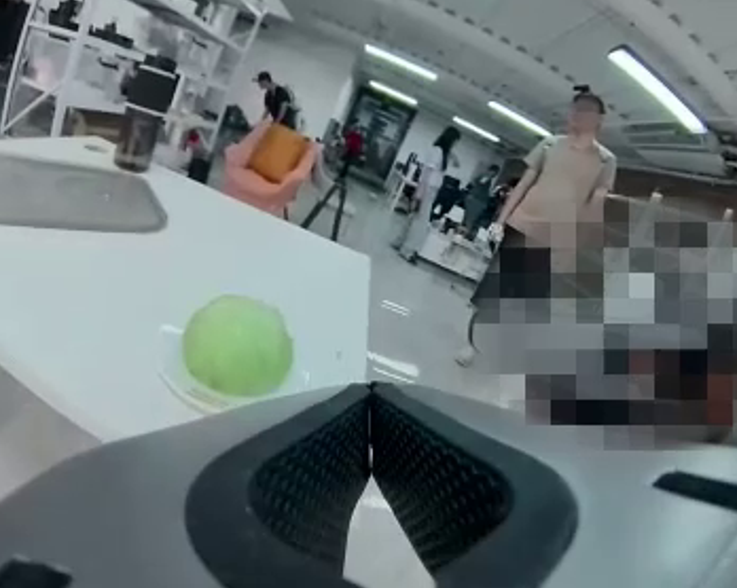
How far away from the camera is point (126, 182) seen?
1.601ft

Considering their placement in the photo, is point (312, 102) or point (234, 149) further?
point (312, 102)

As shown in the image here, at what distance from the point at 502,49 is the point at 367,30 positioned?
2.23 m

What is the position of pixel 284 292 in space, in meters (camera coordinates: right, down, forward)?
(-0.121, 0.000, 0.463)

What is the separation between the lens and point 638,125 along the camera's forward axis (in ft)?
9.58

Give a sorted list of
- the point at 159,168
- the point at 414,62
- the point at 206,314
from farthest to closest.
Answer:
the point at 414,62 → the point at 159,168 → the point at 206,314

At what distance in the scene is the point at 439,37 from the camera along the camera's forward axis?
3313mm

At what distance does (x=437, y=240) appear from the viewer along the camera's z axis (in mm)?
3685

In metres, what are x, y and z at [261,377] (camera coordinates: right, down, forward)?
(-0.090, 0.073, 0.270)

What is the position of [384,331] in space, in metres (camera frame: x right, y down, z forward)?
(0.101, 0.240, 2.088)

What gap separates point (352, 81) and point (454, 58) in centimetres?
159.3

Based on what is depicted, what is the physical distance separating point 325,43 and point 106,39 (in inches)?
160.70

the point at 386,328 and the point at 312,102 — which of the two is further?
the point at 312,102

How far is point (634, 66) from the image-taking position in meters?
1.58

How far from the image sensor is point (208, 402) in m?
0.25

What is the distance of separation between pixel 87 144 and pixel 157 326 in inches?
25.11

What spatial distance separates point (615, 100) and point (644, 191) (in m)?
1.44

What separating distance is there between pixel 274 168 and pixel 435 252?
7.032ft

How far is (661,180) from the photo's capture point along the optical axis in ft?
10.80

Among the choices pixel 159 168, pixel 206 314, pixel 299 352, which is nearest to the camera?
pixel 206 314

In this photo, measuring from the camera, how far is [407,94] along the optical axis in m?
4.20

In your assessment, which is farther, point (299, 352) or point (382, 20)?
point (382, 20)

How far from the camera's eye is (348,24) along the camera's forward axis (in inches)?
151.29
